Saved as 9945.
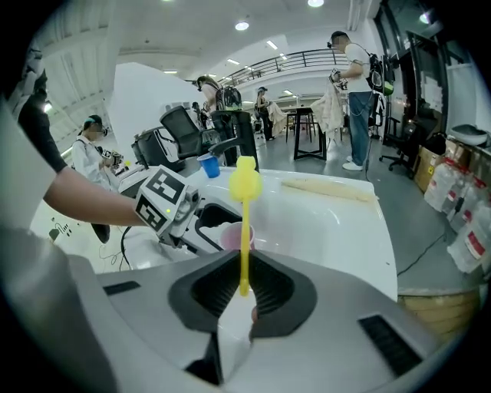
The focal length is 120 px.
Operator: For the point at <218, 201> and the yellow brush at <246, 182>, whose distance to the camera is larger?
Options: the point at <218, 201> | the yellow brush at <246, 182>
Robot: the point at <218, 201>
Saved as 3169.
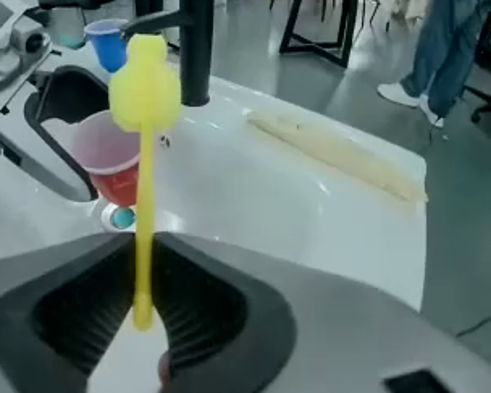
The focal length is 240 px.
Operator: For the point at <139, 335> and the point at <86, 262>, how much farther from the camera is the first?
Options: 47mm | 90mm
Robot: 90mm
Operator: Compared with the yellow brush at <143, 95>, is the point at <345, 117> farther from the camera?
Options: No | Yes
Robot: Yes
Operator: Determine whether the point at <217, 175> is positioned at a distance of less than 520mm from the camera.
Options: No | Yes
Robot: Yes
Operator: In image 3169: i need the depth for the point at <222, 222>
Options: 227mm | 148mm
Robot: 227mm
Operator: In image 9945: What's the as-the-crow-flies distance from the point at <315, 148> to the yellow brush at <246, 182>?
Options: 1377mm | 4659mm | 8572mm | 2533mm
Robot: 2533mm
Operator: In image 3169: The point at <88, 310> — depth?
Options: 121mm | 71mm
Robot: 71mm
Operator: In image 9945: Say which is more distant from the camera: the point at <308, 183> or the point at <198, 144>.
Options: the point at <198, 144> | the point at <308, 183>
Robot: the point at <198, 144>
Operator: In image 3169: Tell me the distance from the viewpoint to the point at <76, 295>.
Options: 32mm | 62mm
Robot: 62mm
